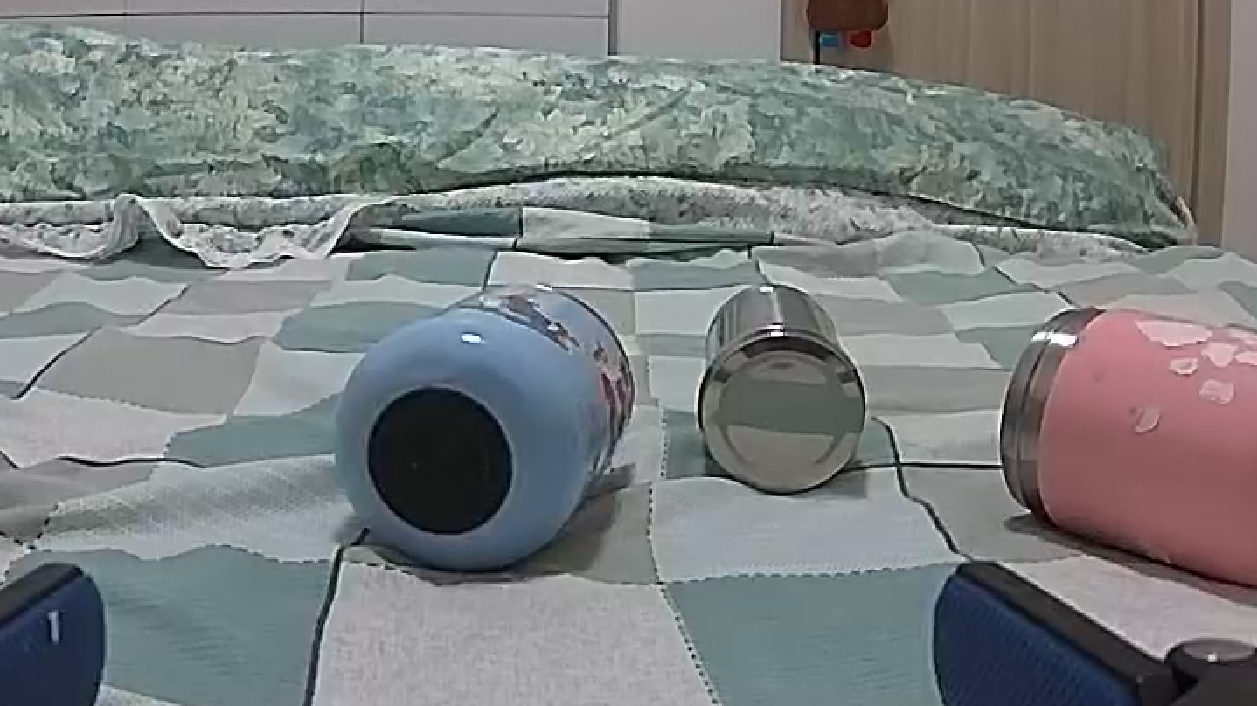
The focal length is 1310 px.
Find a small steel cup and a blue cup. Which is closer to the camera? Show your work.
Small steel cup: at (778, 411), depth ≈ 48.1 cm
Blue cup: at (478, 434), depth ≈ 38.7 cm
Comparison: 38.7 < 48.1
Closer: blue cup
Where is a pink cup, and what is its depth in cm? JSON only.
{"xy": [1189, 446], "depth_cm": 36.5}
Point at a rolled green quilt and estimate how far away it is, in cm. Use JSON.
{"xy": [320, 137], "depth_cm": 110.4}
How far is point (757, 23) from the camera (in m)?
2.254
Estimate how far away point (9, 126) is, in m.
1.157
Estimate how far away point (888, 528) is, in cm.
43.1
